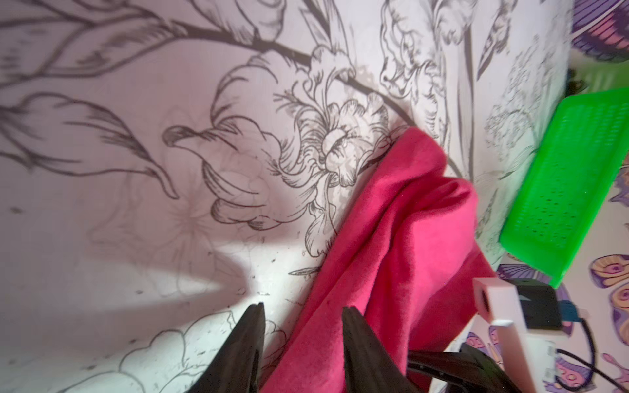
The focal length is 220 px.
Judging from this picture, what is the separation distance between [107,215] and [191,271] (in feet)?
0.10

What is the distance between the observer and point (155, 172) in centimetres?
6.7

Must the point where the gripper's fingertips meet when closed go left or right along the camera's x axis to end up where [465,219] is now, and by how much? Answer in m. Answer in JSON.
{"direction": "right", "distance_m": 0.090}

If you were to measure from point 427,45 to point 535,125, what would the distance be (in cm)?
37.6

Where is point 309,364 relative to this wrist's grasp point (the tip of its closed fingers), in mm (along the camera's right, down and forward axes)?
(2, 27, 10)

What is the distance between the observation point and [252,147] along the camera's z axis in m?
0.08

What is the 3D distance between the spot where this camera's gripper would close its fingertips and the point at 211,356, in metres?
0.05

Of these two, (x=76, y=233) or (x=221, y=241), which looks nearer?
(x=76, y=233)

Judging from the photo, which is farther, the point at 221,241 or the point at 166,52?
the point at 221,241

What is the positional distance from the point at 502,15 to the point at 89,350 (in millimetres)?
307

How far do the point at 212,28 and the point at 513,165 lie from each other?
449mm

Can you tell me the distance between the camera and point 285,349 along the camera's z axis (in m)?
0.13

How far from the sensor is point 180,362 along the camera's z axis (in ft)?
0.30

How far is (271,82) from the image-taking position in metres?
0.08

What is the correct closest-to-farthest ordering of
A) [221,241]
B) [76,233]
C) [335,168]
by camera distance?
[76,233]
[221,241]
[335,168]

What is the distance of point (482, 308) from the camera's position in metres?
0.19

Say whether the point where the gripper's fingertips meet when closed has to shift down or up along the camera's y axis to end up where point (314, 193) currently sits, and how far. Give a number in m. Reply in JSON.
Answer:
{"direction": "up", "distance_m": 0.050}

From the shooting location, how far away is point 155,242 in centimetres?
7.2

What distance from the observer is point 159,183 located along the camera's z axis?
68 mm

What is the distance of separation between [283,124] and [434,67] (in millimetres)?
115

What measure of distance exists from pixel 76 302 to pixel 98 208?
0.03 metres

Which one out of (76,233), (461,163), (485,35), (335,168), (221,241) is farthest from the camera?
(461,163)

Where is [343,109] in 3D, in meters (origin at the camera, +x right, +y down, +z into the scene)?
(0.018, -0.037, 0.104)

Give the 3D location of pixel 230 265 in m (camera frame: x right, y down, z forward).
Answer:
(-0.031, 0.028, 0.091)

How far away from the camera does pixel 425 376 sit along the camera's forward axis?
19.7 centimetres

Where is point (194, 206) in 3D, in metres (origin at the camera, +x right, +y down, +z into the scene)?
(-0.038, 0.004, 0.076)
